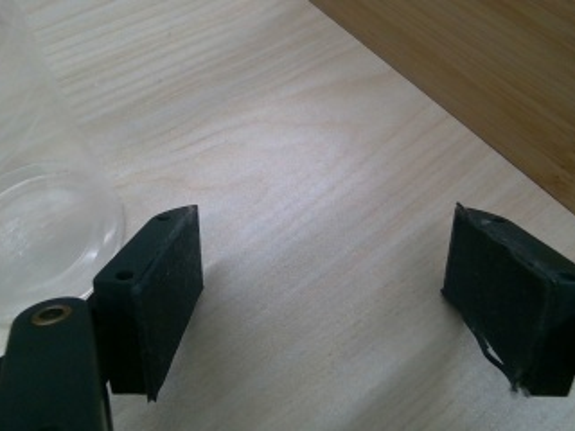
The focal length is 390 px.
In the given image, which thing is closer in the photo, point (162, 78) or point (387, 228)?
point (387, 228)

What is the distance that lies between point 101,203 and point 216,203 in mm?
32

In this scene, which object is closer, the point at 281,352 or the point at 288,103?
the point at 281,352

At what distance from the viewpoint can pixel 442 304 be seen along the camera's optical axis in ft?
0.336

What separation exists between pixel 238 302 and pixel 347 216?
1.59 inches

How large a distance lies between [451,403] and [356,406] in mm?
23

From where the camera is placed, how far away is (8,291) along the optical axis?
9.4 centimetres

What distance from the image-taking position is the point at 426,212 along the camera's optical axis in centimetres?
11.6

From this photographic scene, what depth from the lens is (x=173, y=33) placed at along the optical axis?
16.1 cm

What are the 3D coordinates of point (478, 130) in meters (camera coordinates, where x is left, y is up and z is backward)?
(-0.064, 0.028, -0.128)

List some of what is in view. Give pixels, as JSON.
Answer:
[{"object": "clear plastic cup", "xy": [20, 223]}]

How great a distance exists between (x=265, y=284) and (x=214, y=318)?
0.052ft

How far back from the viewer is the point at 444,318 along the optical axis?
0.330 feet

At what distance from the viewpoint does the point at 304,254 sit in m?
0.111

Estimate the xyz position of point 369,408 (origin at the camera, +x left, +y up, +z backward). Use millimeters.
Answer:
(-19, -45, -91)

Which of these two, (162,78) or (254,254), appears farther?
(162,78)

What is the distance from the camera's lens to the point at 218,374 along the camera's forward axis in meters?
0.096

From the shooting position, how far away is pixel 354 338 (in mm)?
99
